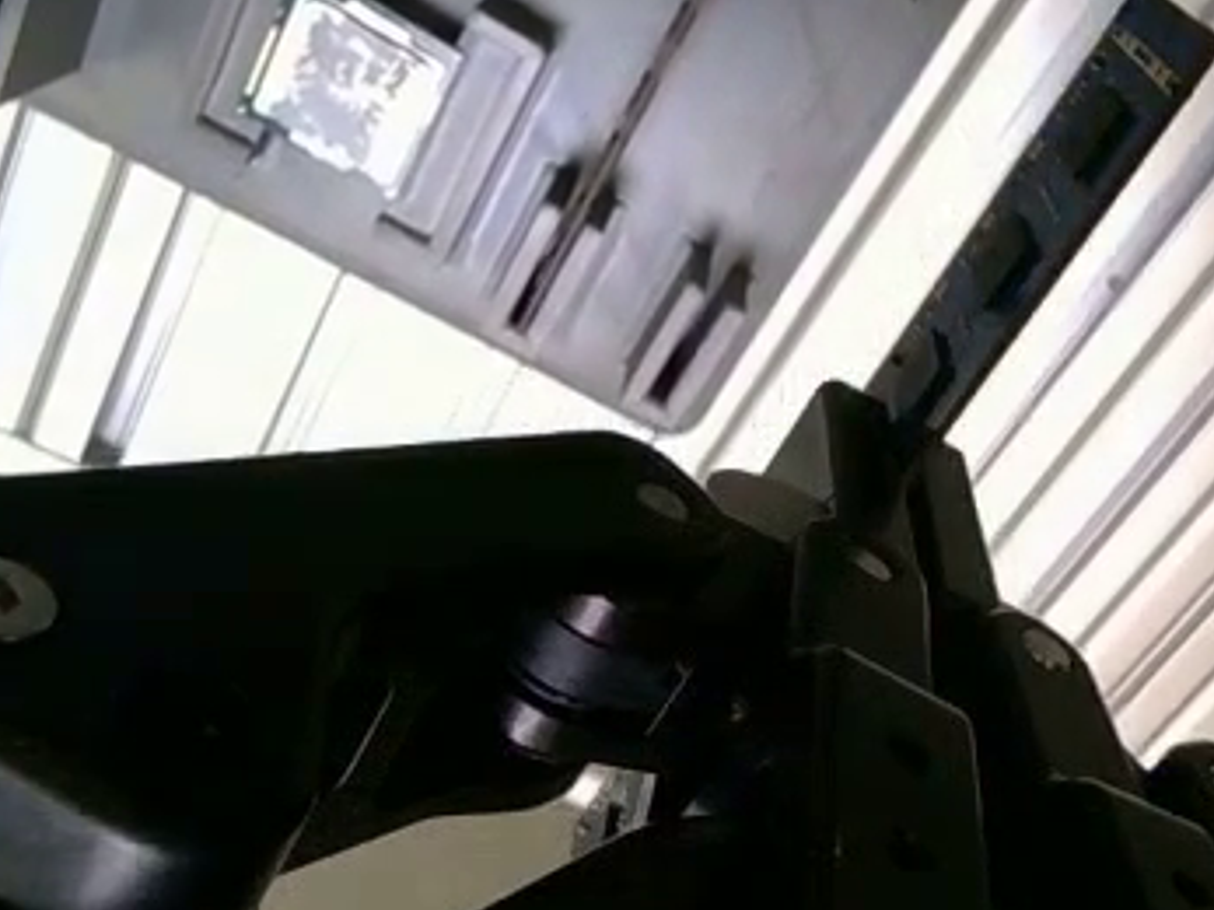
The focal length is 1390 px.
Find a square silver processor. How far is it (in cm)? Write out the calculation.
Pixel: (355, 82)
Edge pixels: (268, 38), (433, 124)
Span in the image = sqrt((433 - 268)^2 + (124 - 38)^2) = 186 px
Real span: about 3.7 cm
Depth = focal length * real span / span in the image = 1390 * 3.7 / 186 = 27.7 cm
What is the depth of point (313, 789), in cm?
7.3
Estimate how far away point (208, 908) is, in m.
0.07
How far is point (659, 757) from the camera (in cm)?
10.8
